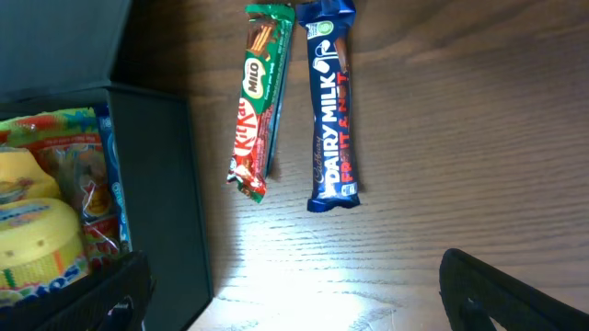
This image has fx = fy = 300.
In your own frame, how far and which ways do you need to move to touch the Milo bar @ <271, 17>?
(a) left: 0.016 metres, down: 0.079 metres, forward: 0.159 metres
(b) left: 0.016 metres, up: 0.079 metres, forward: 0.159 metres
b
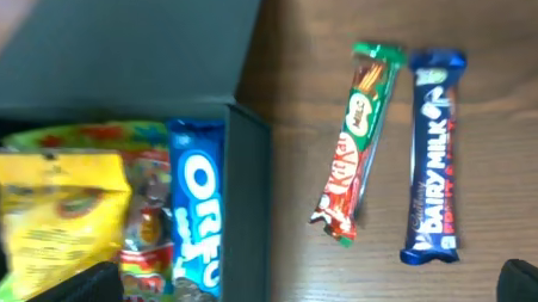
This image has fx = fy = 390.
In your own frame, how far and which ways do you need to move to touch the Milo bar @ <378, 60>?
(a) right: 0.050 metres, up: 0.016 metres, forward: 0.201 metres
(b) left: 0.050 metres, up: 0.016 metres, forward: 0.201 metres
a
